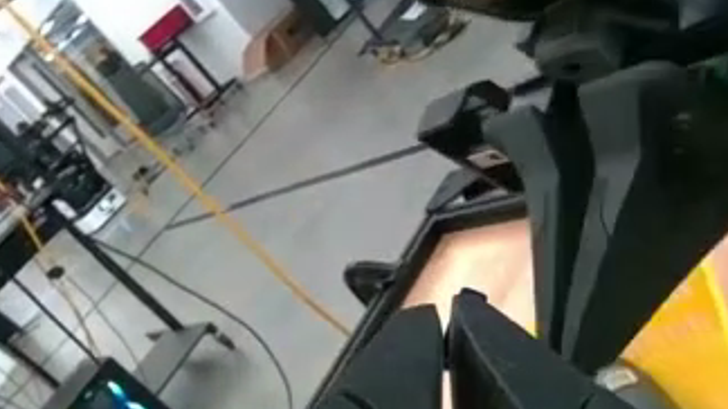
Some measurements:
Between the spot at (25, 210) and the spot at (437, 122), which is at greater depth?

spot at (25, 210)

Between the spot at (169, 335) and the spot at (124, 21), which is at greater depth?

spot at (124, 21)

Between the spot at (23, 189) and the spot at (187, 57), which is at greater depth?

spot at (187, 57)

please estimate depth for the spot at (423, 250)
(Unit: centimeters) Digits only.

72

What's the straight distance from the spot at (23, 189) over to the spot at (169, 335) (centimeters)? Digits only.

98

How much is the distance from the spot at (437, 122) to the spot at (25, 210) (centimeters)? Digits only.

259

